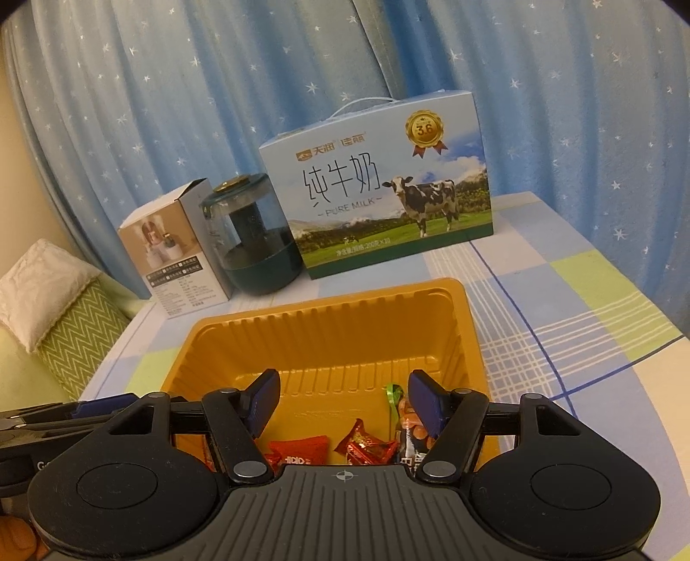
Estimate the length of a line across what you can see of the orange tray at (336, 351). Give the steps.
True span ≈ 12.7 cm
Opposite edges: (310, 301), (334, 446)
Span in pixels = √((334 - 310)² + (446 - 301)²) = 147 px
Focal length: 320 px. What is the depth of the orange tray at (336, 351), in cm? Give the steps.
Distance = focal length × true span / span in pixels = 320 × 12.7 / 147 = 27.6 cm
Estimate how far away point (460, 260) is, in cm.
39.7
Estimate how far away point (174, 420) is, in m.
0.08
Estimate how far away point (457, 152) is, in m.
0.36
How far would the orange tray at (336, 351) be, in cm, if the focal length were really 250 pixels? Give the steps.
Distance = focal length × true span / span in pixels = 250 × 12.7 / 147 = 21.6 cm
